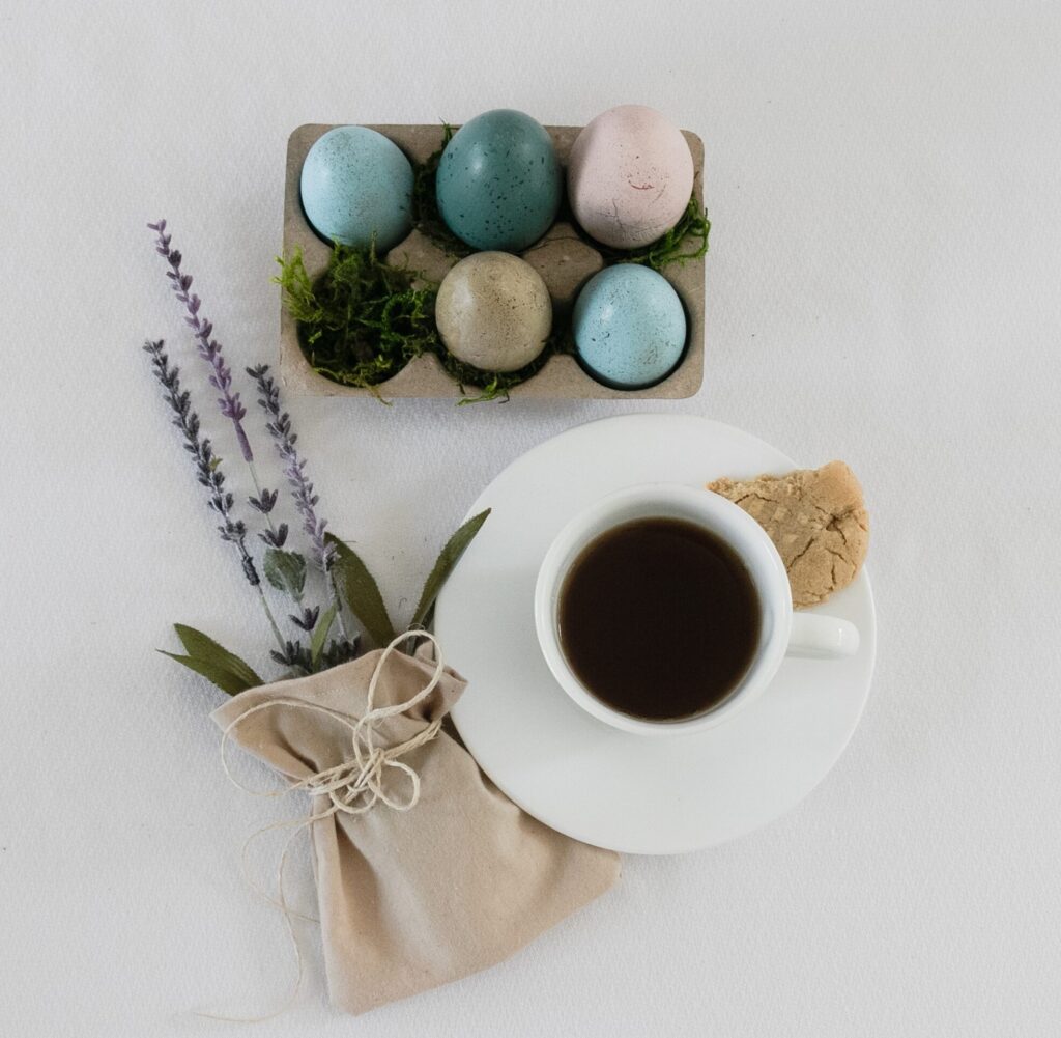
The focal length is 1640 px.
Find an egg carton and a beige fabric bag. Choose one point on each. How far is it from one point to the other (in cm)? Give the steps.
Egg carton: pixel (433, 263), depth ≈ 60.4 cm
Beige fabric bag: pixel (424, 850), depth ≈ 58.6 cm
Difference across the image ≈ 21.3 cm
Depth difference = 60.4 - 58.6 = 1.8 cm
Straight-line distance = √(difference across the image² + depth difference²) = √(21.3² + 1.8²) = 21.4 cm
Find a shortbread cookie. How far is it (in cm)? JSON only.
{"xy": [809, 526], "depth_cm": 57.9}
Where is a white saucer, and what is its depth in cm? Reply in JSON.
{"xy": [588, 749], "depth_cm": 58.1}
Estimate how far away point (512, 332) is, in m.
0.576
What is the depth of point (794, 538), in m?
0.578
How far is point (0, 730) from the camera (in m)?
0.625
